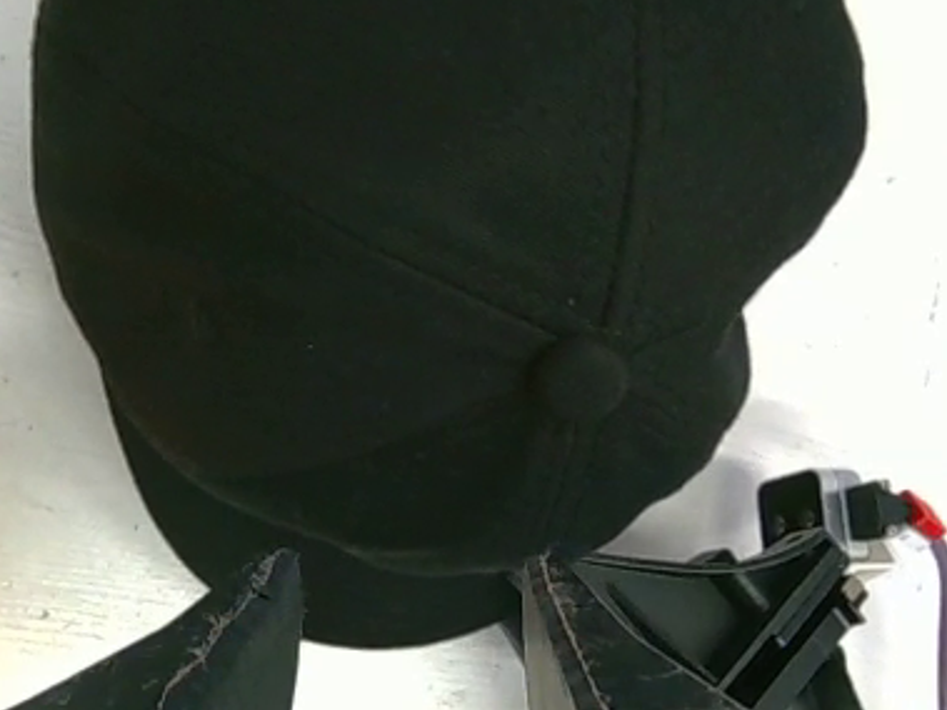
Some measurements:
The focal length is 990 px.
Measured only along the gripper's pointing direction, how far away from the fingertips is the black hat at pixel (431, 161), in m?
Roughly 0.059 m.
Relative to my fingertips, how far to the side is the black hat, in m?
I'd say 0.003 m right.
